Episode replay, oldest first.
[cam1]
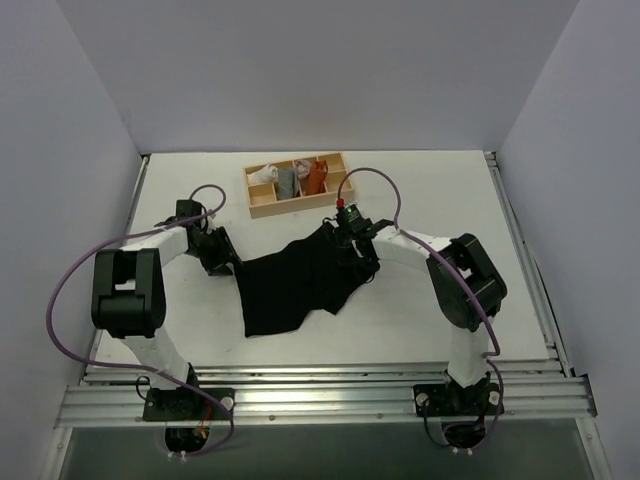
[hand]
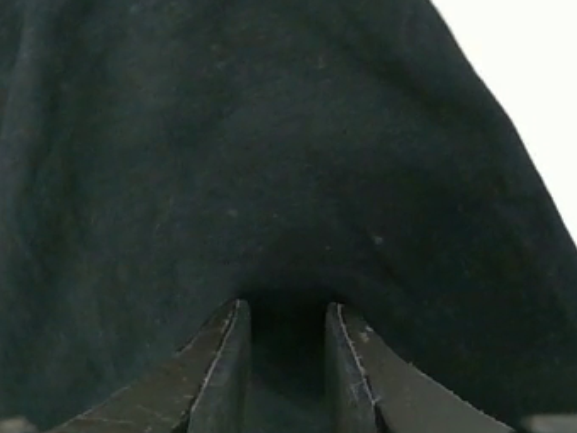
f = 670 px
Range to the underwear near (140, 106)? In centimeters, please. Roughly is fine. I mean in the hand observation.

The camera sees the underwear near (140, 106) at a depth of 14 centimeters.

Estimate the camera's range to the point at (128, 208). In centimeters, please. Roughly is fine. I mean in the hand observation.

From where the picture was taken, the point at (128, 208) is about 14 centimeters away.

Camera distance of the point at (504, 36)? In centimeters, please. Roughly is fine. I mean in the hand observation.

The camera sees the point at (504, 36) at a depth of 13 centimeters.

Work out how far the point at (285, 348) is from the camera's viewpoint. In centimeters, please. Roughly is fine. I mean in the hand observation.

The camera sees the point at (285, 348) at a depth of 15 centimeters.

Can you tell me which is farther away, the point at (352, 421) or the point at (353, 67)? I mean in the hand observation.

Comparing the point at (353, 67) and the point at (352, 421), the more distant object is the point at (353, 67).

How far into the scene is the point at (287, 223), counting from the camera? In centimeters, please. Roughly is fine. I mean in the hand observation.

The range from the camera to the point at (287, 223) is 14 centimeters.

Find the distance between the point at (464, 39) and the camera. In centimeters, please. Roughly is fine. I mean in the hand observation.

The camera is separated from the point at (464, 39) by 13 centimeters.

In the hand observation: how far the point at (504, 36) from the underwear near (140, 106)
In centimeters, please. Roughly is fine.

The straight-line distance between the point at (504, 36) and the underwear near (140, 106) is 7 centimeters.

